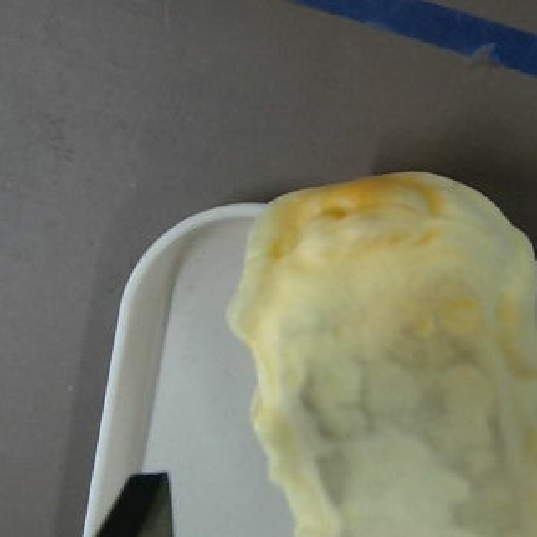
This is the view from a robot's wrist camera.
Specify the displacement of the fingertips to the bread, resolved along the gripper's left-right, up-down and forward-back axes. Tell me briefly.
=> It needs 2 mm to the right, 17 mm up and 1 mm forward.
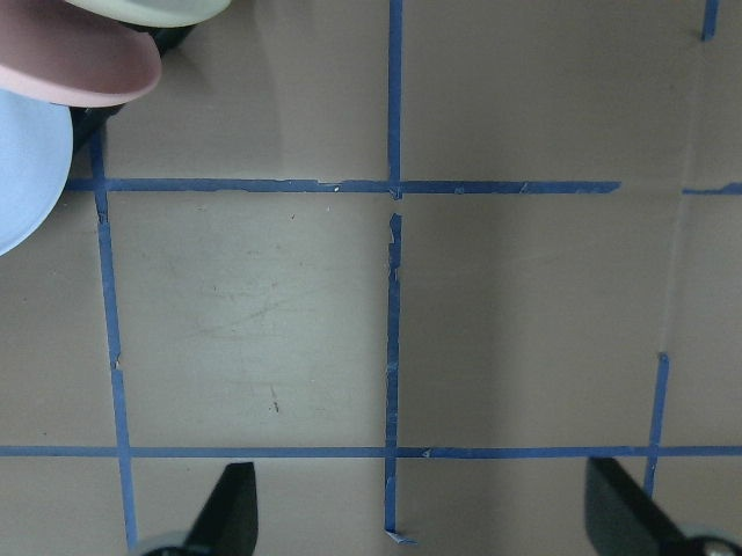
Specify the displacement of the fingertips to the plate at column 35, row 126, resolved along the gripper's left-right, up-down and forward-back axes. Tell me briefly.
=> It needs 270 mm to the left, 145 mm up and 259 mm forward.
